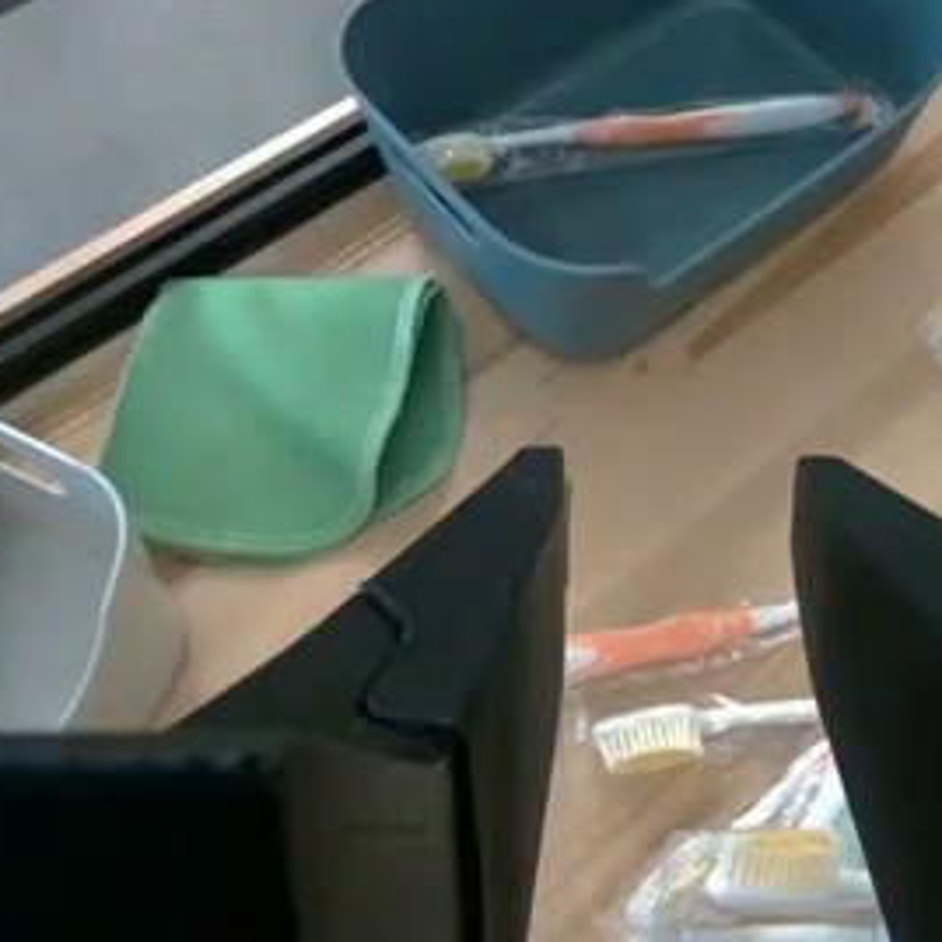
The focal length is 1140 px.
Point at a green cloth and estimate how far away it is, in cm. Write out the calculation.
Pixel: (288, 418)
Endpoints: (117, 418), (460, 418)
Apparent size = 460 - 117 = 343 px
Real size ≈ 11.1 cm
Depth = focal length × real size / apparent size = 1140 × 11.1 / 343 = 36.9 cm
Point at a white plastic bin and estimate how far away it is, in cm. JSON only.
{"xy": [54, 621], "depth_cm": 34.1}
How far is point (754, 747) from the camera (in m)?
0.32
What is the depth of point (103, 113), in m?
1.59
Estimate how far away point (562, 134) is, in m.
0.42
